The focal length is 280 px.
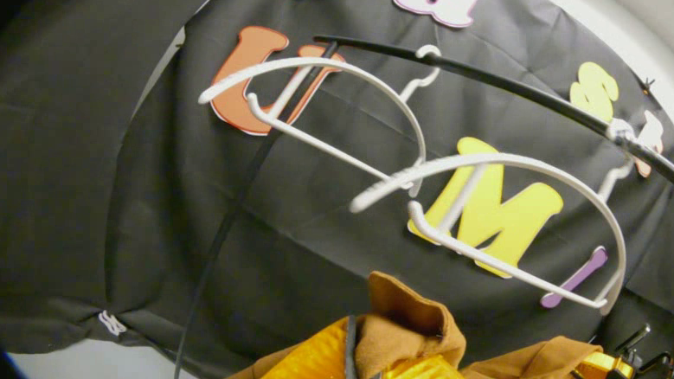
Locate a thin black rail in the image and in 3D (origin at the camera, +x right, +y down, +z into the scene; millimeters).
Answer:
[508,85], at (158, -114, 207)

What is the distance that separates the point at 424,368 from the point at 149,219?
0.88m

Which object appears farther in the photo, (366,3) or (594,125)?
(366,3)

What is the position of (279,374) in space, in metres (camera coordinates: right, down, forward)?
(-0.023, 0.076, 0.079)

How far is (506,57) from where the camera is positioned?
52.1cm

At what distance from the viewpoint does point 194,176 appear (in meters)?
0.65

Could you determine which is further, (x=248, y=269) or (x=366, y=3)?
(x=248, y=269)

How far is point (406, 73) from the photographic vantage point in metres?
0.56

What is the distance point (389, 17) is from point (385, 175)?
1.458ft

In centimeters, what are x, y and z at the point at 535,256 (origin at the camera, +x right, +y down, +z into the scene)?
(50.9, 19.5, 56.0)

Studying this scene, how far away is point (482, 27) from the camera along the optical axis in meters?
0.52

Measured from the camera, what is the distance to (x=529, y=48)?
1.656 feet

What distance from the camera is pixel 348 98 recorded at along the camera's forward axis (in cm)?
57.5

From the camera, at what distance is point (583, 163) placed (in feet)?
1.68

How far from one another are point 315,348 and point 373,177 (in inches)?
20.09

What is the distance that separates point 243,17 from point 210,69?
0.589 feet

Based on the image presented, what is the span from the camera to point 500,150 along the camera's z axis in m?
0.54
